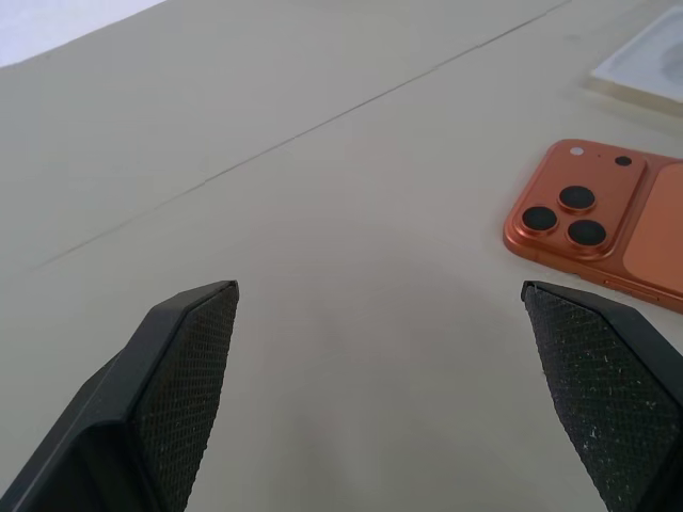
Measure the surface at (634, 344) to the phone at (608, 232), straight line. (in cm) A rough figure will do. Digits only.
13
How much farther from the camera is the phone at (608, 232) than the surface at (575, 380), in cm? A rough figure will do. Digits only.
10
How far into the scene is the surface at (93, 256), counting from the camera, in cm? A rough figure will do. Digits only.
26
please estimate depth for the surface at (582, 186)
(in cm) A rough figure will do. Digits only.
19
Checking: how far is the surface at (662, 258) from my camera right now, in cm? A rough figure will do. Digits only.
16
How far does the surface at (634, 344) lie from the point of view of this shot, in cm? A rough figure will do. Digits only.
7
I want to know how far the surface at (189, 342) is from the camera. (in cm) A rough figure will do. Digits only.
7
